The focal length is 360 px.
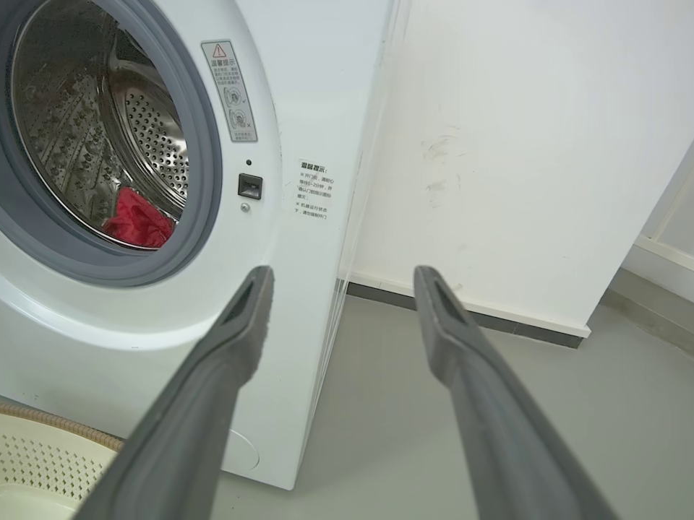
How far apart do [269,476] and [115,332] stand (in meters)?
0.30

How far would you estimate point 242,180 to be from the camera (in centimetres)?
33.7

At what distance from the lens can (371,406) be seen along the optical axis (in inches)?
29.03

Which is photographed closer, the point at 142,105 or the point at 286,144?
the point at 286,144

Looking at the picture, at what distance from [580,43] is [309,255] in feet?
2.51

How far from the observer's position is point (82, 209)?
0.60 metres

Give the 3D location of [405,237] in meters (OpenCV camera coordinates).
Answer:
(0.158, -0.061, 0.972)

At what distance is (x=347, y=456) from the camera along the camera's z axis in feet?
2.08

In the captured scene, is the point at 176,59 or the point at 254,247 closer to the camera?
the point at 176,59

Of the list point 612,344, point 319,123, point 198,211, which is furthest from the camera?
point 612,344

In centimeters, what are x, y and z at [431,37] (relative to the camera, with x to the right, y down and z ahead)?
(17.9, -47.1, 75.0)

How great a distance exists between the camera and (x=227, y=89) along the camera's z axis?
11.92 inches

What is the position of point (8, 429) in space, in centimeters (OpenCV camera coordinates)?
(-44.2, 22.2, 44.1)

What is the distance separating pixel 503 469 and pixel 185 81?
35.0 cm

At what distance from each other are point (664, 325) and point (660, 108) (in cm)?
77.8

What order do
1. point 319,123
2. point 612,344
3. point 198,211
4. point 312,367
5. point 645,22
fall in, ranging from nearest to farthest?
point 319,123 → point 198,211 → point 312,367 → point 645,22 → point 612,344

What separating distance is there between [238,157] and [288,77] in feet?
0.30

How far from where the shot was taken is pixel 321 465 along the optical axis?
611mm

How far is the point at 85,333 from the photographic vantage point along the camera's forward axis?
1.505 ft

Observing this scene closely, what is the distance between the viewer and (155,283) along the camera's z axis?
1.371 ft

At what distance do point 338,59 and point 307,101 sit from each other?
0.04m

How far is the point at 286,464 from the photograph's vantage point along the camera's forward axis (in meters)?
0.51

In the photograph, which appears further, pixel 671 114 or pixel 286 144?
pixel 671 114
